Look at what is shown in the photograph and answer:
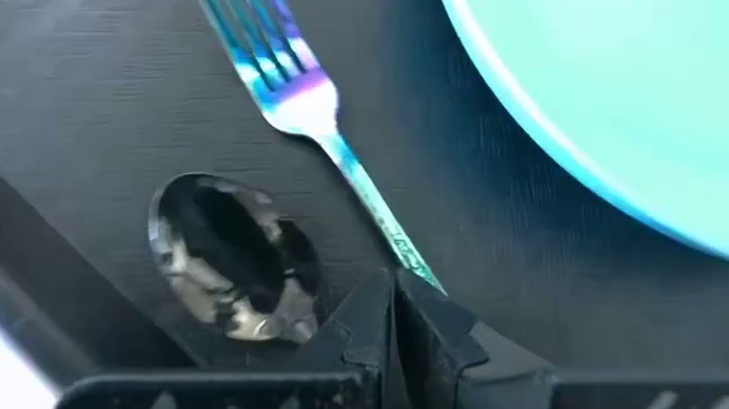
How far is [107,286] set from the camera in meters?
0.124

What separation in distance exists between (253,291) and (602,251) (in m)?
0.119

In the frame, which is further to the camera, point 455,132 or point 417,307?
point 455,132

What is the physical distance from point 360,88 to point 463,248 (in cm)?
6.5

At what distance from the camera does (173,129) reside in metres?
0.128

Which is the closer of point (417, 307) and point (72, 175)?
point (417, 307)

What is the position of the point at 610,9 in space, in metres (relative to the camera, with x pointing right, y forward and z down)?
(0.088, 0.146, -0.070)

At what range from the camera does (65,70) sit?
0.416 feet

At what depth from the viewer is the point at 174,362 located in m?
0.119

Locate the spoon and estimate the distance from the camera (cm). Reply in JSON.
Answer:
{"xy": [230, 257], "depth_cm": 12.3}

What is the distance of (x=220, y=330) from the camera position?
0.397 ft

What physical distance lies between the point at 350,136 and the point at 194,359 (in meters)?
0.088

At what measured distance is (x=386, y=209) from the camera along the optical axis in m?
0.128

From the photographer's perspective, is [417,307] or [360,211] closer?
[417,307]

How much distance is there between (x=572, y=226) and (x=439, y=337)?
9.7 centimetres

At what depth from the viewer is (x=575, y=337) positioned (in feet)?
0.437

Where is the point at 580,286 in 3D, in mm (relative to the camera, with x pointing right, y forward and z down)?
(73, 137, 28)

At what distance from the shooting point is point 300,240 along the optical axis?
0.417ft

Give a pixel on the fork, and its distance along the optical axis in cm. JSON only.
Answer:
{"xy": [315, 118], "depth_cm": 13.1}
